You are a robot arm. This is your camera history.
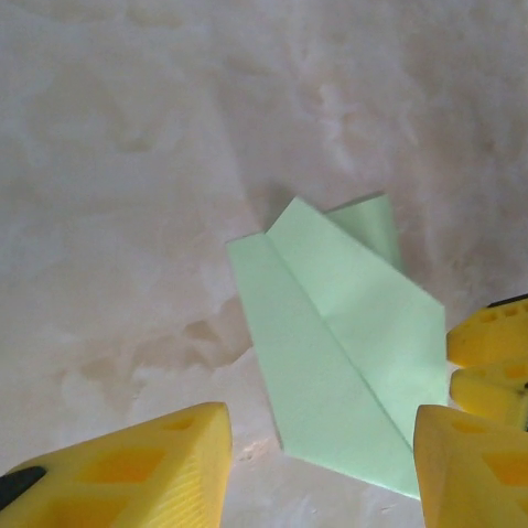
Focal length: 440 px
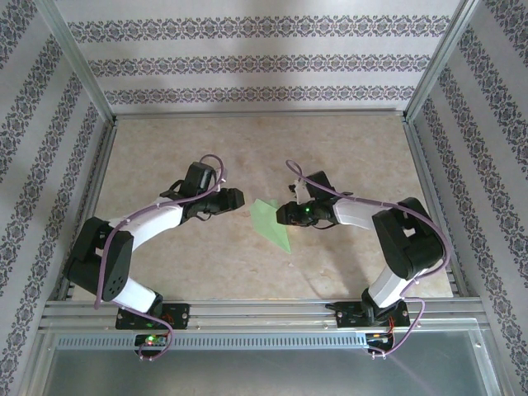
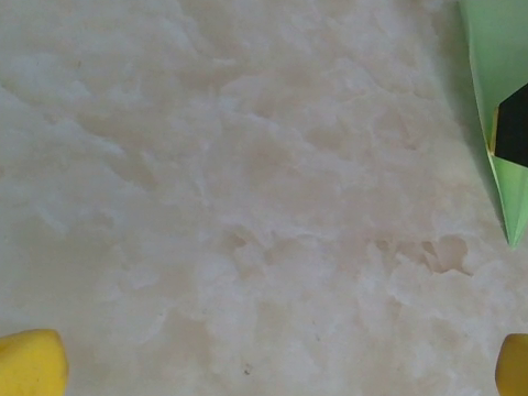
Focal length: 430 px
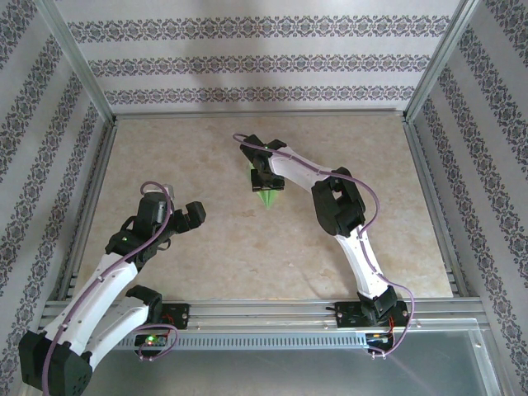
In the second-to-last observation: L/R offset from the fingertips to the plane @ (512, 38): right 20 cm
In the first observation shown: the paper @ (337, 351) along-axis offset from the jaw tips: 10 cm
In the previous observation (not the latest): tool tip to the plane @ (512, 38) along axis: 32 cm
